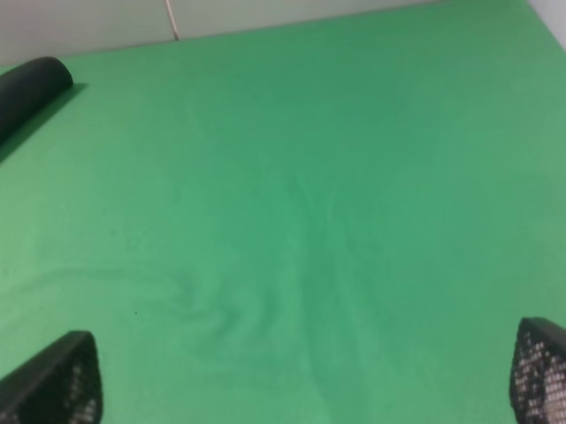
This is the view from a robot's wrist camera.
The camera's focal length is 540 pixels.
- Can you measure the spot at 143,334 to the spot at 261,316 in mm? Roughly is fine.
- 84 mm
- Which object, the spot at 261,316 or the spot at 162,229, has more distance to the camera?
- the spot at 162,229
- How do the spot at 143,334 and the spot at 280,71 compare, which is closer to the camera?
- the spot at 143,334
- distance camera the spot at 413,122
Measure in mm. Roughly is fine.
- 504 mm
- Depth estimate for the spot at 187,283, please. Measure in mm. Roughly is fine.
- 411 mm
